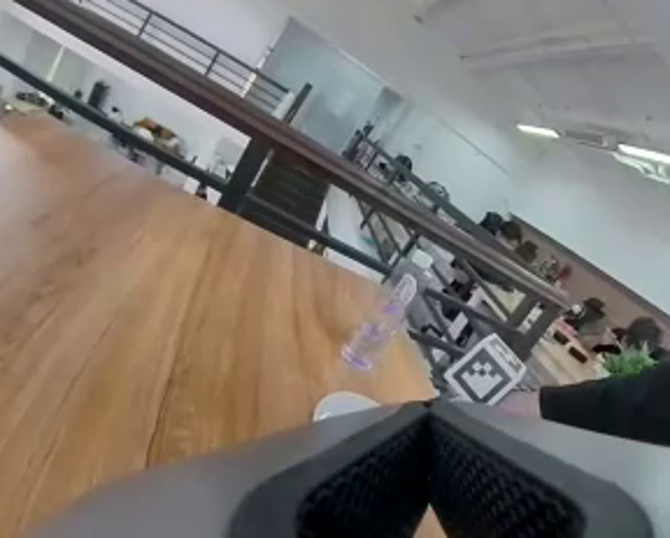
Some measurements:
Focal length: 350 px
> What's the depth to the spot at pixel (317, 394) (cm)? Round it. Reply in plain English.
The camera sees the spot at pixel (317, 394) at a depth of 50 cm.
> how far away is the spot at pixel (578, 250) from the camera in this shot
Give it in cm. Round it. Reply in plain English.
The depth of the spot at pixel (578, 250) is 428 cm.
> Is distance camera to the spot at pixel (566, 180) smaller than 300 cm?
no
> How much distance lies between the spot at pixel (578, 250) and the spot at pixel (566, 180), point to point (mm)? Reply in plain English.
Straight-line distance, the spot at pixel (578, 250) to the spot at pixel (566, 180): 1385 mm.
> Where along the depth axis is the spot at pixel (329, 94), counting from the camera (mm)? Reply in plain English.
The range from the camera to the spot at pixel (329, 94) is 5987 mm.
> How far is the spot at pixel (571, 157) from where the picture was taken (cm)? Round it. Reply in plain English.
The camera sees the spot at pixel (571, 157) at a depth of 487 cm.
